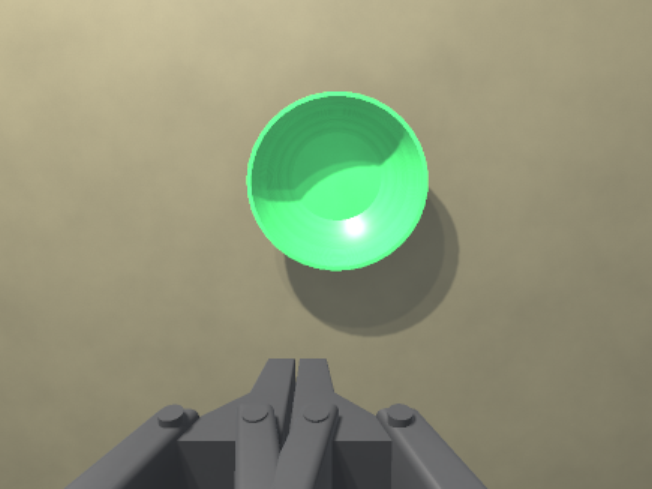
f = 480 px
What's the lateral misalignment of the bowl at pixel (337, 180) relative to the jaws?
Right: 0.008 meters.
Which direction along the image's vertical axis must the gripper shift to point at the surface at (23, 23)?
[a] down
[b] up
[b]
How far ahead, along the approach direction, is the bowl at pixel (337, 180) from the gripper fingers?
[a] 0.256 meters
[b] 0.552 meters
[a]
